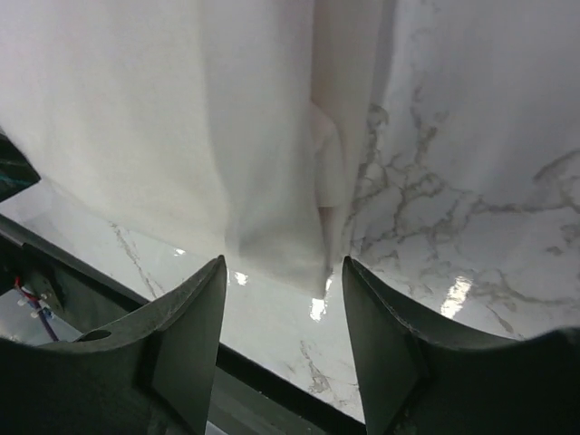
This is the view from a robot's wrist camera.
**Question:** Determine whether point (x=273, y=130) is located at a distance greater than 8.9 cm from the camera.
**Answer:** yes

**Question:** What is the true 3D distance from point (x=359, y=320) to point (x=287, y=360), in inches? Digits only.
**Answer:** 5.3

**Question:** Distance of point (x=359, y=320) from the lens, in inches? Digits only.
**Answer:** 4.5

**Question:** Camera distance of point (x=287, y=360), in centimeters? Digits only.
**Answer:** 23.1

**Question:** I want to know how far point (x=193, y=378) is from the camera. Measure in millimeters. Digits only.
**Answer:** 97

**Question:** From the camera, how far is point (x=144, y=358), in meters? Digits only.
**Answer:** 0.065

